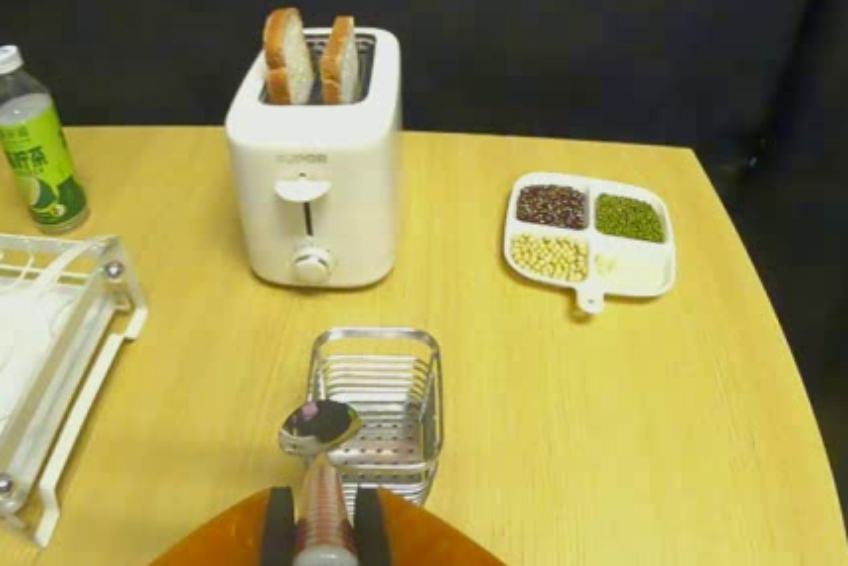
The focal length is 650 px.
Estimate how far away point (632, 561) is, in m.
0.312
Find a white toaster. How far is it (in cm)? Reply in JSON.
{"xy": [310, 151], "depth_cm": 41.9}
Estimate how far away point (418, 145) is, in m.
0.666
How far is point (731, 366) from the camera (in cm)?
41.7
